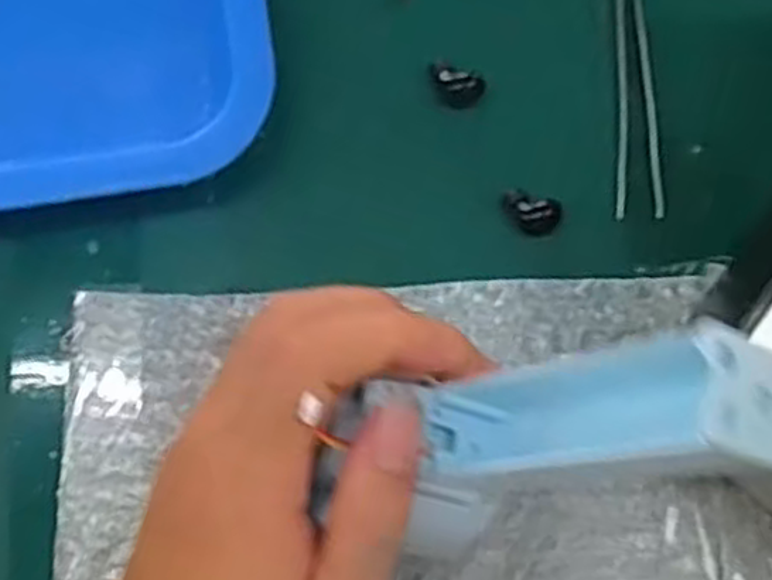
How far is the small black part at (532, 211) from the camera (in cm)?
35.0
